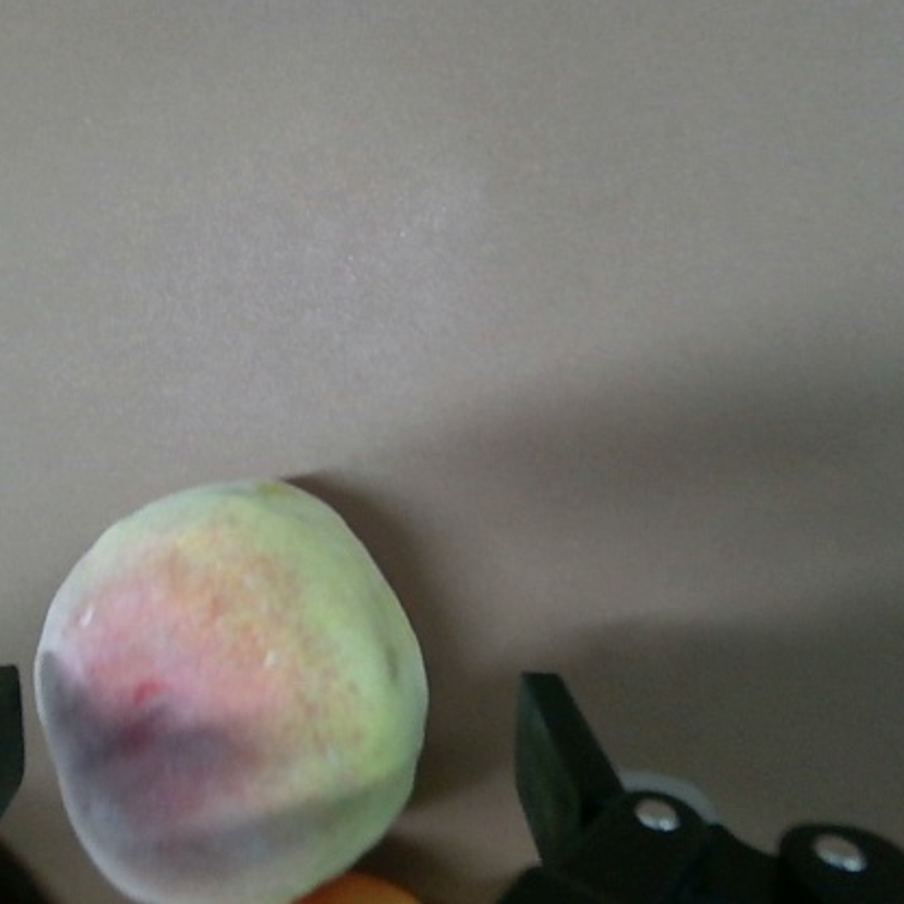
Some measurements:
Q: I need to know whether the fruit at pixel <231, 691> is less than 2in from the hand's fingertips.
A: Yes
